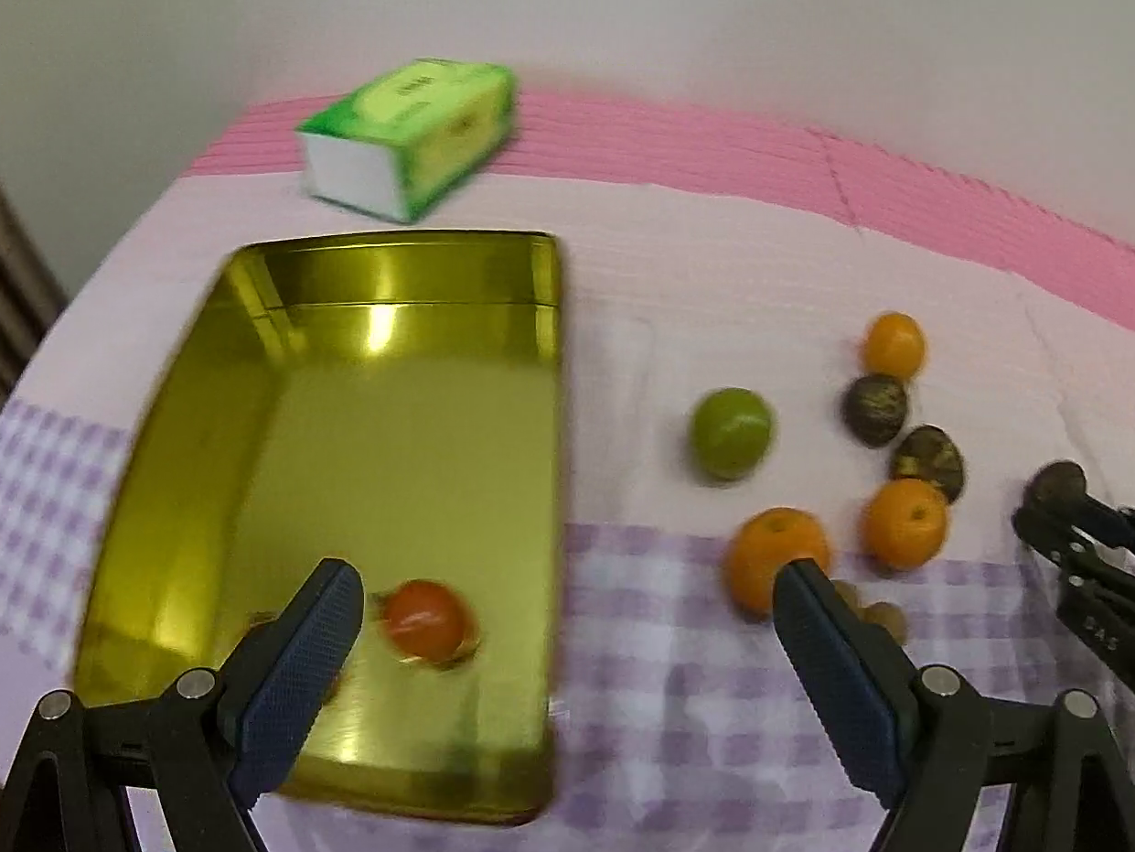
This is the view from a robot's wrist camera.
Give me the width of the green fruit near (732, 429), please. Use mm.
Maybe 33 mm.
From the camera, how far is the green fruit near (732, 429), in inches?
I'd say 8.6 in.
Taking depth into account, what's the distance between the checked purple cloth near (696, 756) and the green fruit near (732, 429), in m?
Roughly 0.126 m.
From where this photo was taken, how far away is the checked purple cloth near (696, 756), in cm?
Maybe 17.1 cm.
